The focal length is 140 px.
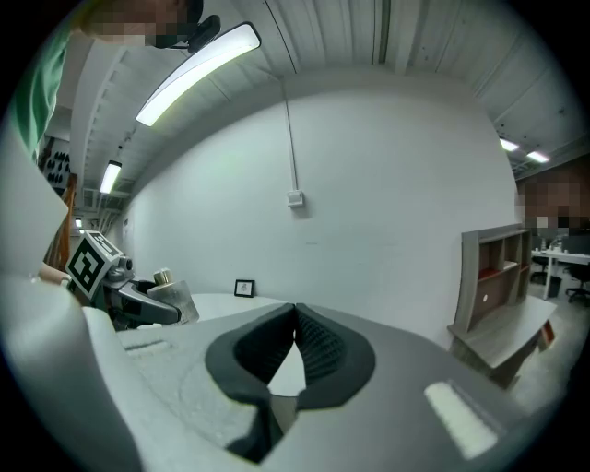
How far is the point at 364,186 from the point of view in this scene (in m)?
0.707

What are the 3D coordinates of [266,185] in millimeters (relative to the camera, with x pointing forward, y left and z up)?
(868, 189, 321)

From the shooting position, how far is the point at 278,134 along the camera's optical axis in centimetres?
85.9

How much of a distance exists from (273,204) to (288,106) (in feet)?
2.653

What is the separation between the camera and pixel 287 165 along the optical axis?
83.3 cm

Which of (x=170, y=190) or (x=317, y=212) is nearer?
(x=317, y=212)

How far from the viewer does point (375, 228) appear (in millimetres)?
688

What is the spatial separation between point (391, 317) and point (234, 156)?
154.0 centimetres

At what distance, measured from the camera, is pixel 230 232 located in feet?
3.077

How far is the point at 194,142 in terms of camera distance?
1.147 m

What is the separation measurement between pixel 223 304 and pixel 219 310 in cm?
7.1

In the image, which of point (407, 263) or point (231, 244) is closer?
point (407, 263)

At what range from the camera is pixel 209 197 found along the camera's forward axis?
1.015 meters

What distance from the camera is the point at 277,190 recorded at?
0.846 metres

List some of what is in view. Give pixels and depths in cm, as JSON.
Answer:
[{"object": "bottle", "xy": [171, 298], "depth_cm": 15.5}]

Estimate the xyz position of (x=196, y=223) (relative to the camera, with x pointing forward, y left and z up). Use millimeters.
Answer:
(1051, 856, 98)

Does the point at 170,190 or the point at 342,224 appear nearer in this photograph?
the point at 342,224

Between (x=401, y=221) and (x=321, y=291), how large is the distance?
594 millimetres
